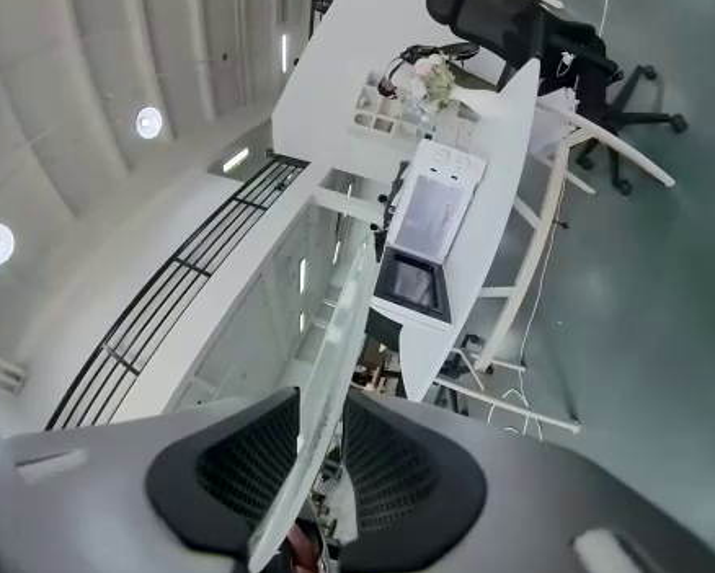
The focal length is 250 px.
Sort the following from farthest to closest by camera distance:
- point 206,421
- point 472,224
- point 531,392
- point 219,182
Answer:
1. point 219,182
2. point 531,392
3. point 472,224
4. point 206,421

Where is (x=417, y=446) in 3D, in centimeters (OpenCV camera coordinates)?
(1.9, 4.9, 6.9)

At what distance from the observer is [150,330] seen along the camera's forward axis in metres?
2.43

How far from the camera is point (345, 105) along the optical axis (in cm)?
312.8

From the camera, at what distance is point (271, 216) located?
3.40 meters

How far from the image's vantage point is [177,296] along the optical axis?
2.69 metres

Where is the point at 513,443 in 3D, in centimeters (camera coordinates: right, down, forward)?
(5.2, 5.1, 6.8)

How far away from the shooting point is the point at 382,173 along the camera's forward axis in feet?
12.44

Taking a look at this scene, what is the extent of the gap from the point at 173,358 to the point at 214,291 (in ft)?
3.06

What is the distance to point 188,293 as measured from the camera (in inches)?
108.71

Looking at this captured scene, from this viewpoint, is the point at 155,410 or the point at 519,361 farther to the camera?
the point at 155,410

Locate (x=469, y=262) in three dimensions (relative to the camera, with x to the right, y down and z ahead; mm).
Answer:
(354, -75, 756)

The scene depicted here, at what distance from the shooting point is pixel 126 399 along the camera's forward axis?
194.0cm

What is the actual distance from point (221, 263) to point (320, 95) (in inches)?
114.00

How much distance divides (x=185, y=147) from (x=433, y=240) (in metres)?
5.16

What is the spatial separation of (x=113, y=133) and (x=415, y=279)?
485.2cm

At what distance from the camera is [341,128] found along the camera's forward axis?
3.40 m

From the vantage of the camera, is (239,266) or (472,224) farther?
(239,266)

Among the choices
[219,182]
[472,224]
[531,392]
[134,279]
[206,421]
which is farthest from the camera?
[219,182]

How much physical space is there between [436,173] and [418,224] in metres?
0.20

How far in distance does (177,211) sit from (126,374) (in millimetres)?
2545

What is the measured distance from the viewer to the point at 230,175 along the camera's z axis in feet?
13.13

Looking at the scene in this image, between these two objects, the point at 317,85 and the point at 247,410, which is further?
the point at 317,85
